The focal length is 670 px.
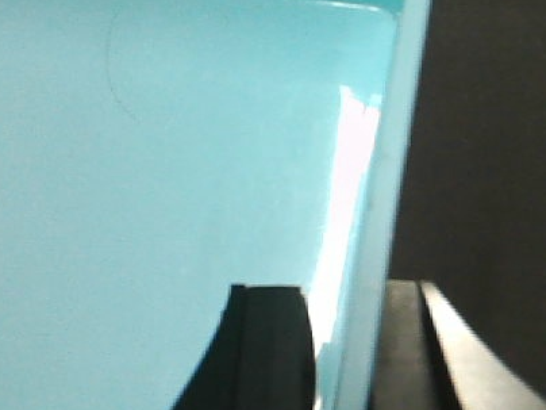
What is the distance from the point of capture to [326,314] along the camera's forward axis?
17.7 centimetres

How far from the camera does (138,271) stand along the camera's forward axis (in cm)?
20.1

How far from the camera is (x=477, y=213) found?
0.60 meters

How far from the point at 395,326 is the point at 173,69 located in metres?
0.14

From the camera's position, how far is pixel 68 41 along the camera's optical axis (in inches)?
8.86

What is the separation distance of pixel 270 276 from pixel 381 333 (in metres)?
0.10

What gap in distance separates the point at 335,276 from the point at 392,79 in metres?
0.08

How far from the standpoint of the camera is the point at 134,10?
226mm

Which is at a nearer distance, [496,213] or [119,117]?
[119,117]

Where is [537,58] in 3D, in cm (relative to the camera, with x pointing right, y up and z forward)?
(29.1, 16.0, 70.7)

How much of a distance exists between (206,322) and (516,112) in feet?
1.83

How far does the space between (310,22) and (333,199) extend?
0.06m

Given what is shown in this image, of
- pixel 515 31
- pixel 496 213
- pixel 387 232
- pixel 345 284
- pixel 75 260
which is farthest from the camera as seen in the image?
pixel 515 31

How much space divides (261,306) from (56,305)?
115mm

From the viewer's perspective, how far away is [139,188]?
0.684 feet

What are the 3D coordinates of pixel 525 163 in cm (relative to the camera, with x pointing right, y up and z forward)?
(24.1, 3.9, 62.3)

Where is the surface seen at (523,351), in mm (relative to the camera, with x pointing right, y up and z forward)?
(192, -112, 510)

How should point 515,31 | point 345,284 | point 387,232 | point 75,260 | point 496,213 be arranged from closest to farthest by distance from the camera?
point 387,232
point 345,284
point 75,260
point 496,213
point 515,31

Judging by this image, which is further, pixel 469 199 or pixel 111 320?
pixel 469 199

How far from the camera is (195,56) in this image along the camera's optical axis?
0.715 ft

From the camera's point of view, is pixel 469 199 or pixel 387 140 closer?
pixel 387 140

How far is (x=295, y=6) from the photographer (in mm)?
221

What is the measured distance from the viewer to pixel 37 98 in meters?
0.22
